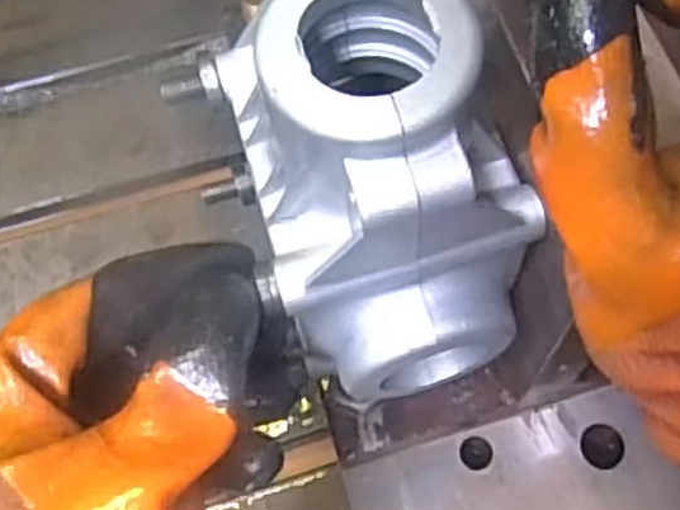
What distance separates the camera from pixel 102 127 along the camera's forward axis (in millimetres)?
604

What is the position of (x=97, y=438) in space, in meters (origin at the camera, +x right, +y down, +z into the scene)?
(-0.061, 0.045, 0.226)

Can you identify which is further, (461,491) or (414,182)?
(461,491)

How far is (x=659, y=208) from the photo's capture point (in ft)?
0.62

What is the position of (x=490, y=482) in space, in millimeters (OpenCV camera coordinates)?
(67, 100, 390)

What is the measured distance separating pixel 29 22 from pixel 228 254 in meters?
0.47

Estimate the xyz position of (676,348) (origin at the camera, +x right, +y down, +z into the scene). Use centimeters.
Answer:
(7.8, 2.1, 20.0)

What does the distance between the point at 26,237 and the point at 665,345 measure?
0.47m

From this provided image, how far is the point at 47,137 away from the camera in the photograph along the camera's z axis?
0.61 m

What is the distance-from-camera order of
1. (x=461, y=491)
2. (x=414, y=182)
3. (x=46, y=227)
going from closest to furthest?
1. (x=414, y=182)
2. (x=461, y=491)
3. (x=46, y=227)

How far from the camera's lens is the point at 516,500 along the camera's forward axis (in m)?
0.39

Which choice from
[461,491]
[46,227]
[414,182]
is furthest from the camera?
[46,227]

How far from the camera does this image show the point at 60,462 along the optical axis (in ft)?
0.72

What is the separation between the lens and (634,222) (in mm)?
190

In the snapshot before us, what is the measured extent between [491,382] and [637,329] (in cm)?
18.6

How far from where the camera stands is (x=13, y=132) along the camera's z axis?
61.3 centimetres

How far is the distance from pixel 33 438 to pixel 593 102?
0.16 meters

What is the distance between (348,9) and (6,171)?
414 millimetres

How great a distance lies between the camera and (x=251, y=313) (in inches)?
9.85

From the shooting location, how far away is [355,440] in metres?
0.38

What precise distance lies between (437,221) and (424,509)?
189 mm

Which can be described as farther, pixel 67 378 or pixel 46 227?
pixel 46 227
